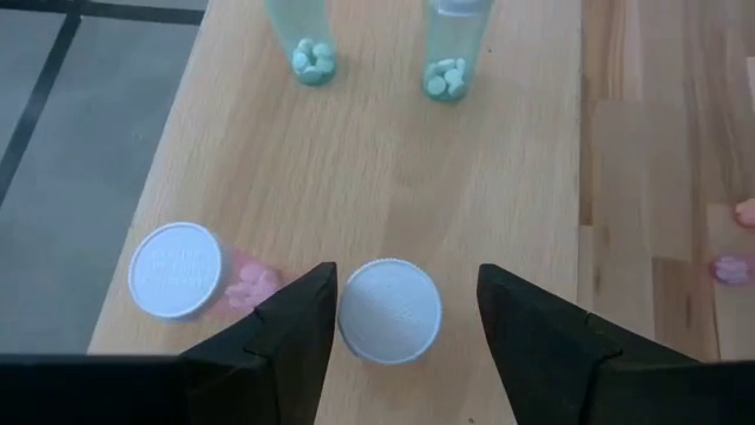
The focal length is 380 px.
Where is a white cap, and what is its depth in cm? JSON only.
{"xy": [392, 308], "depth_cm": 9.7}
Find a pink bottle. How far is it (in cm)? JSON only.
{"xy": [195, 278], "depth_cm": 10.0}
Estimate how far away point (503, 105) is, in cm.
17.4
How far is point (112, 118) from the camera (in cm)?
137.0
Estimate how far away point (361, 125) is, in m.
0.176
